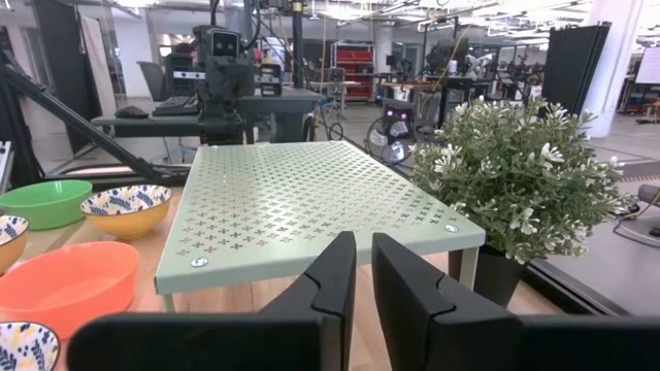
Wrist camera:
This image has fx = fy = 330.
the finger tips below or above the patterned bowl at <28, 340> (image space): Above
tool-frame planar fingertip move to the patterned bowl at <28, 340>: Left by 240mm, then down by 141mm
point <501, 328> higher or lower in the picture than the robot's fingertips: Lower
